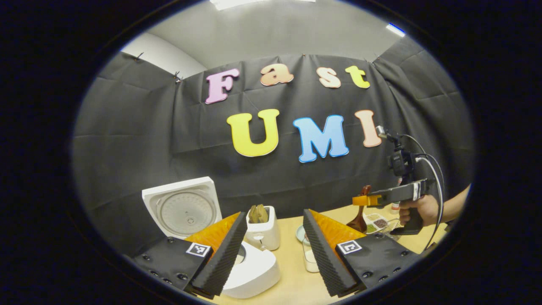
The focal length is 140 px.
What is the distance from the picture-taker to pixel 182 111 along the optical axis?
34.75 inches

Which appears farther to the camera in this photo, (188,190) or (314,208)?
(314,208)

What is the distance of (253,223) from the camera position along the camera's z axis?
1.701 feet

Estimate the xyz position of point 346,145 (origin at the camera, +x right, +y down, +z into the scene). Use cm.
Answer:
(50.0, -6.8, 80.3)

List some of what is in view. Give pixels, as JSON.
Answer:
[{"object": "dark wooden spoon", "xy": [360, 220]}, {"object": "white rice cooker", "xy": [254, 271]}]

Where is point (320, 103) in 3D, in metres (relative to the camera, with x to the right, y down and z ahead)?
(0.337, -0.401, 0.835)

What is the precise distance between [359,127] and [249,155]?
31.15 inches

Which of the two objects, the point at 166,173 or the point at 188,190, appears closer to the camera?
the point at 188,190

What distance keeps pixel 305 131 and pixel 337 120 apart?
24.3 cm

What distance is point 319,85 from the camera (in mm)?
836

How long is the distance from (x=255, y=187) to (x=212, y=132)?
0.521 meters

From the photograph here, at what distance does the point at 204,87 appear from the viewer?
2.910 ft

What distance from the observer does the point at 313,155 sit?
837 mm

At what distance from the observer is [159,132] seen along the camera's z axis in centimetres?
74.6

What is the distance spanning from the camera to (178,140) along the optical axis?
875 mm

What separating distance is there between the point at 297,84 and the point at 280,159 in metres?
0.631

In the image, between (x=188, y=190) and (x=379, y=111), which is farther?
(x=379, y=111)

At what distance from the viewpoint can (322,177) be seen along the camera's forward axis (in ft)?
2.734
